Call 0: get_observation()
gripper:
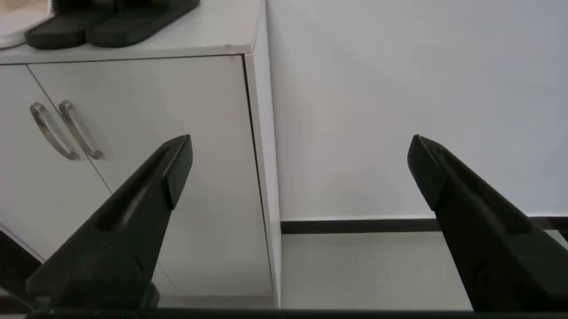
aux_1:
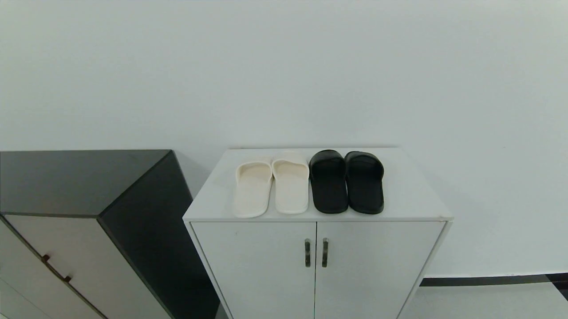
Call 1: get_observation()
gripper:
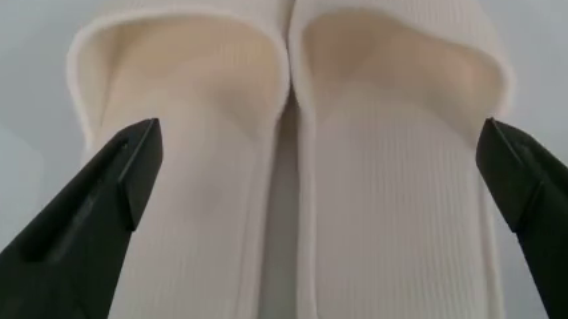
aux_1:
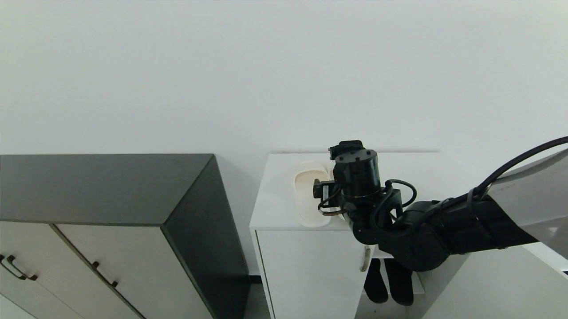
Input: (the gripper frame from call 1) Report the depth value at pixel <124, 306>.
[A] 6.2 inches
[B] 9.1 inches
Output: A
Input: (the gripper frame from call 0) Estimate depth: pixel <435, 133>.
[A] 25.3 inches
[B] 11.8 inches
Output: A
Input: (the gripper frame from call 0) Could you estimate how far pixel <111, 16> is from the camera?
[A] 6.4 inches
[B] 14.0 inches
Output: B
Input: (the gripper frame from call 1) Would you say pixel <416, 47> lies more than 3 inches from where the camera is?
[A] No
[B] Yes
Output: B
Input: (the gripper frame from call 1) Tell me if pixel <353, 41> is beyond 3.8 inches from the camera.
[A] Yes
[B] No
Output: A
